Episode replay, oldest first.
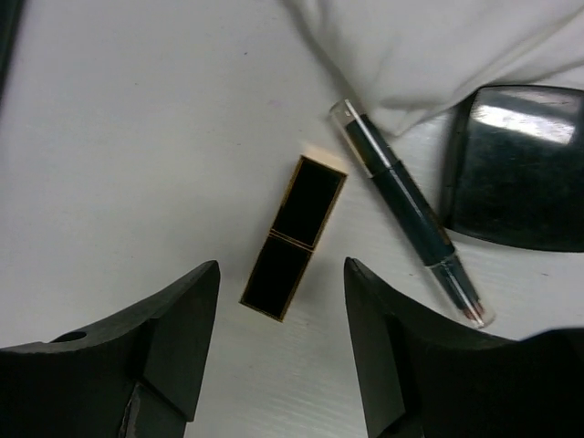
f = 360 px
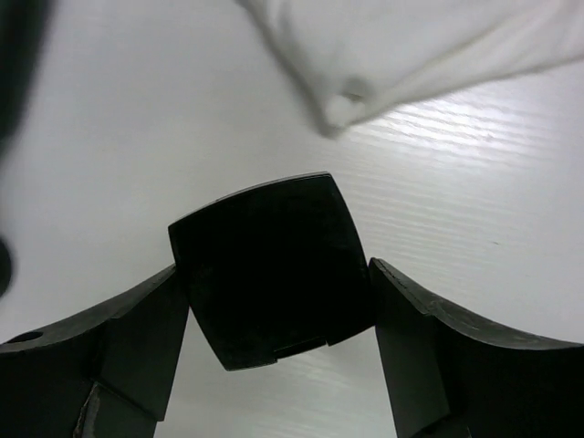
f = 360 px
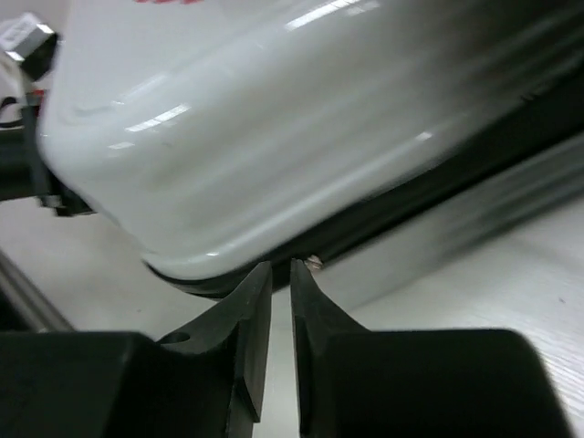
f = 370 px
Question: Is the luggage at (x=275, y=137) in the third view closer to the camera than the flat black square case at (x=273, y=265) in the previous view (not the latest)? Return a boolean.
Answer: false

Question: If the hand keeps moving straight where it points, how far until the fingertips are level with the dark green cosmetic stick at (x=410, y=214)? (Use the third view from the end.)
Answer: 2.5cm

